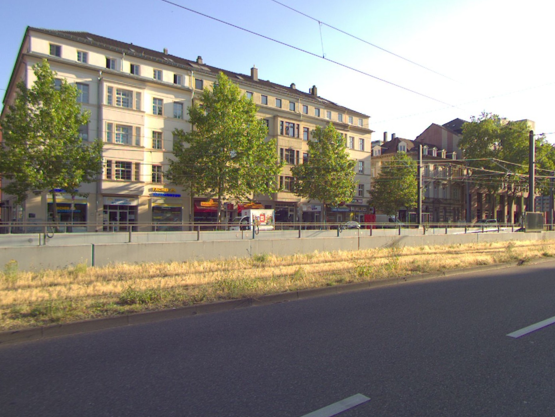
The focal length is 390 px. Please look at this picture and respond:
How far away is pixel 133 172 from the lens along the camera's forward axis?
3924 centimetres

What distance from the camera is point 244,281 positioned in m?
6.68

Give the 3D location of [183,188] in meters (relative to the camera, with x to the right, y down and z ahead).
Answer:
(-10.34, -2.10, 42.45)

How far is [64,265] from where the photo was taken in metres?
8.71

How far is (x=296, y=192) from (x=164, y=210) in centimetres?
1531

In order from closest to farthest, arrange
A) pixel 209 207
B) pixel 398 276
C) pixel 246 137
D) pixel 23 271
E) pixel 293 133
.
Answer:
pixel 23 271
pixel 398 276
pixel 246 137
pixel 209 207
pixel 293 133

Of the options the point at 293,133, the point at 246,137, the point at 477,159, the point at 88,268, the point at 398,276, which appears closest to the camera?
the point at 88,268

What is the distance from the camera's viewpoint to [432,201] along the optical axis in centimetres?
7848

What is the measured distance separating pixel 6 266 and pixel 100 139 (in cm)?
2544

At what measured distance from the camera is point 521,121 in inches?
2885

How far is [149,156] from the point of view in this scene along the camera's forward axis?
4005 cm

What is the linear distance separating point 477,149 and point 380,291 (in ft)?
250

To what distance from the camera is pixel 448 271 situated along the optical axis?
1006 cm

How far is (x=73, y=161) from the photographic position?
28164 mm

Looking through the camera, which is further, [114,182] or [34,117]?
[114,182]

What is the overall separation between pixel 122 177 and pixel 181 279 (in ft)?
108

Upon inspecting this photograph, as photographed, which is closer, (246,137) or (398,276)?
(398,276)

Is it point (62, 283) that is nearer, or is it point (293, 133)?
point (62, 283)

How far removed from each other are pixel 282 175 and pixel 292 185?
537 cm

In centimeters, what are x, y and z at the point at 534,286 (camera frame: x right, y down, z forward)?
(528, 155, 849)

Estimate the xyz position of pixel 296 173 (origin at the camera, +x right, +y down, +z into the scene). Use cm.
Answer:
(213, -385, 4521)

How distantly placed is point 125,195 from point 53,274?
32385 millimetres

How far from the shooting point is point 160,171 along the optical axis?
40.9 m
